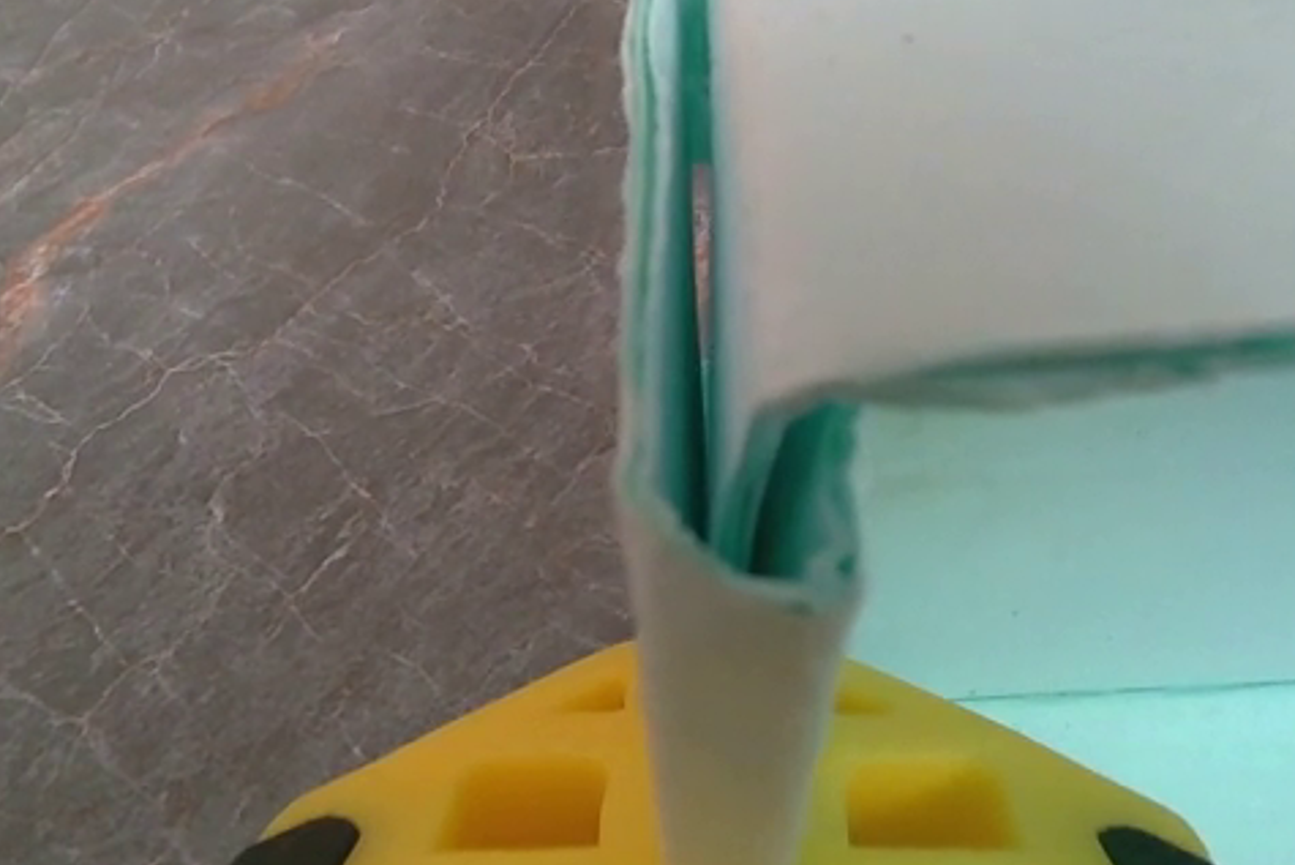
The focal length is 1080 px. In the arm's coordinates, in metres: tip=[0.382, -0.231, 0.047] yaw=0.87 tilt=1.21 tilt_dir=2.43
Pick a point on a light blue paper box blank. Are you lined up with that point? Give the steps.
Light blue paper box blank: at (1140, 334)
Going straight down, the gripper lands at: (725, 705)
Offset right in the picture ≈ 0.019 m
Offset up in the picture ≈ -0.004 m
Picture right, in the arm's axes = (cos(yaw), sin(yaw)) = (cos(0.87), sin(0.87)) = (0.645, 0.764)
Picture up, in the arm's axes = (-sin(yaw), cos(yaw)) = (-0.764, 0.645)
Move = offset right × picture right + offset up × picture up = 0.019 × (0.645, 0.764) + (-0.004) × (-0.764, 0.645) = (0.015, 0.012) m
Target = tip + move = (0.382, -0.231) + (0.015, 0.012) = (0.397, -0.219) m
Length of the move = √(0.015² + 0.012²) = 0.019 m
Lined up (within 0.02 m)? 0.019 < 0.02, so yes
